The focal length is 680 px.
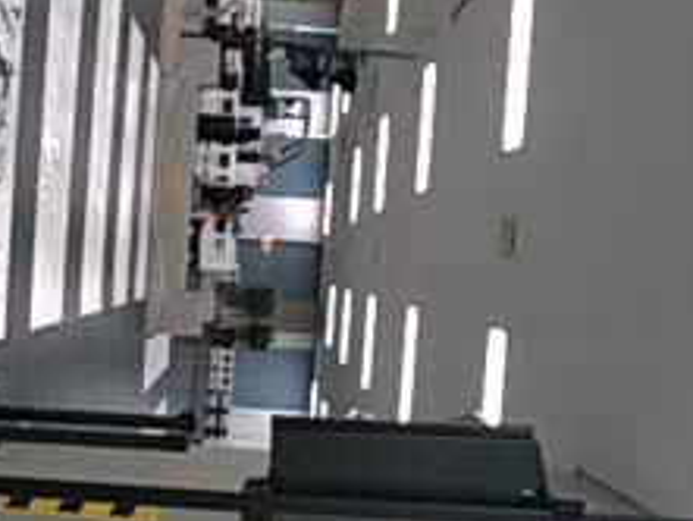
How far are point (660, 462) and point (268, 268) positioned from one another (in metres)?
7.570

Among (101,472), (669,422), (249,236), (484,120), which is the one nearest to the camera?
(101,472)

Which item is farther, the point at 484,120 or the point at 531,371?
the point at 484,120

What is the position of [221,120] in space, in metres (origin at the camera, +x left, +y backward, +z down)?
(1.456, -7.726, -1.603)

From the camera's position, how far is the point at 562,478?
3.162 meters

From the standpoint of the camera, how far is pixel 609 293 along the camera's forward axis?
319.2cm

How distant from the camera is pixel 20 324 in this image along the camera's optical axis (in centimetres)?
280.5

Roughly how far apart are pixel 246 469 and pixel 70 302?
5.465 ft

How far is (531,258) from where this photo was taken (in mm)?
4030

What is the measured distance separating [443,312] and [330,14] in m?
6.234

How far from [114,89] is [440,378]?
129.35 inches

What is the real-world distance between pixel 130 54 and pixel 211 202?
3.651 meters

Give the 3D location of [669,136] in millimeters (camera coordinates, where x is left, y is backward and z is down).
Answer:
(-1234, -2845, -478)

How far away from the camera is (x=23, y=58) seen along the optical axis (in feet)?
9.102

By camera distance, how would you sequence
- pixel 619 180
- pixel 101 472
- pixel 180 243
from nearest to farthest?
pixel 101 472, pixel 619 180, pixel 180 243

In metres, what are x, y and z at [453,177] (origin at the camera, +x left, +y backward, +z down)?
(-0.824, -5.636, -0.662)

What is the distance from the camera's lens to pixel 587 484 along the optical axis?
306.0cm

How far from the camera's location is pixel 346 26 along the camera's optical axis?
10.211 m

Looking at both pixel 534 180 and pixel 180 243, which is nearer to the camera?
pixel 534 180

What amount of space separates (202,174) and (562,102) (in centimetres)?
504.5

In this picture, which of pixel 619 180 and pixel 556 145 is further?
pixel 556 145

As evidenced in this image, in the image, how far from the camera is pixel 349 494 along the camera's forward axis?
5.515 ft

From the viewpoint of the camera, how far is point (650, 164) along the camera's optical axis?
297.0 centimetres
